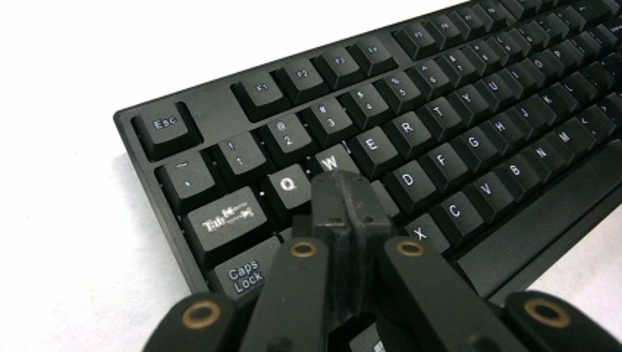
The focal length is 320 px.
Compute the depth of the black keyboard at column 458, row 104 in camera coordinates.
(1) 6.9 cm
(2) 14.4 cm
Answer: 2
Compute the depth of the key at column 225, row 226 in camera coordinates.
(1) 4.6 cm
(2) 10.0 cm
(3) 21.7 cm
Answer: 2
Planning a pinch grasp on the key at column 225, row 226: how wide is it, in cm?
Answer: 1.7 cm
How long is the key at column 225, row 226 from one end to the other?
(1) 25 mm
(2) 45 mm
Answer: 1
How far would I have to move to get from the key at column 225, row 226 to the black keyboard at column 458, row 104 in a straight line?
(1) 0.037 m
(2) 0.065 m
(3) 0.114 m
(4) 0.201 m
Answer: 3
